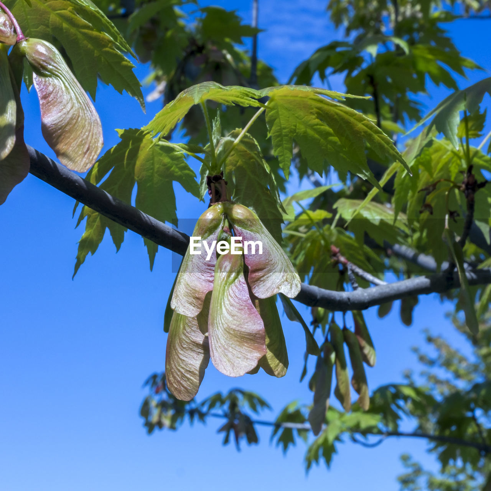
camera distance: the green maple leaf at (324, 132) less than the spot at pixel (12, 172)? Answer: no
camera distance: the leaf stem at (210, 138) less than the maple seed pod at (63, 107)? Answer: no
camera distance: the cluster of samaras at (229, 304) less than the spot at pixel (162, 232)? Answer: yes
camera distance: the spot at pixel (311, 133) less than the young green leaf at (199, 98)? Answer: no
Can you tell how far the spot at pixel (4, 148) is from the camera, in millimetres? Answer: 218 mm
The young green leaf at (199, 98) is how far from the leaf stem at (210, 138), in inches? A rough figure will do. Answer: 1 in
